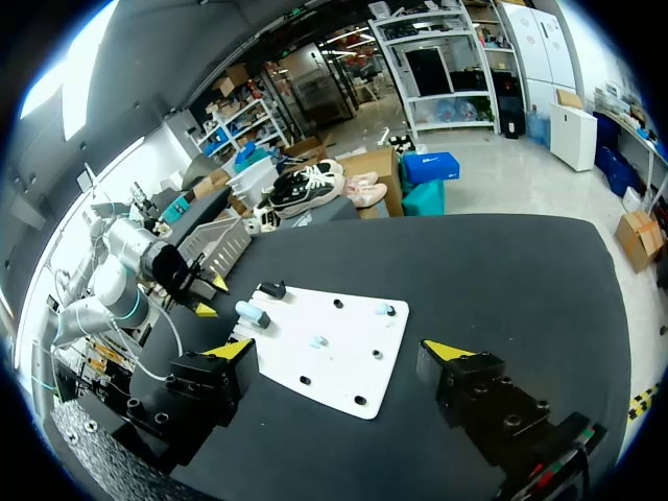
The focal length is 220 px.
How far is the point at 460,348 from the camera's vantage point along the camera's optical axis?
0.217 meters

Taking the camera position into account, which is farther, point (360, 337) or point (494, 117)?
point (494, 117)

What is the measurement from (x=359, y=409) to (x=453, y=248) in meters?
0.266

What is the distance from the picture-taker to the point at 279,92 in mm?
2499

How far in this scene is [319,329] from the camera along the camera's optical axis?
30.7cm

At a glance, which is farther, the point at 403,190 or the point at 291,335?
the point at 403,190

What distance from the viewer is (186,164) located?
12.175 ft

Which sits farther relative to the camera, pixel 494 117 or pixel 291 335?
pixel 494 117

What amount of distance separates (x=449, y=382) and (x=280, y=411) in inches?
10.77

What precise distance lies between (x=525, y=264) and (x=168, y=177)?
17.406 feet

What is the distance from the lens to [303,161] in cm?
252.0

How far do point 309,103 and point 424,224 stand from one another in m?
5.004

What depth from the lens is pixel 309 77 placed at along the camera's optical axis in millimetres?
3447

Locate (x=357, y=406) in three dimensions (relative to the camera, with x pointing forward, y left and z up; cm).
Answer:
(21.5, -2.2, -16.7)

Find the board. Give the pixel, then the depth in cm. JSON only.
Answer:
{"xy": [344, 318], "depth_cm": 30.3}

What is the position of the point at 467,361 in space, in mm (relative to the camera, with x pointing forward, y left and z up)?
(68, -50, -39)

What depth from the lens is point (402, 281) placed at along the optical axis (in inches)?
12.38

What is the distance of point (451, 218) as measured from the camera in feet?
1.162
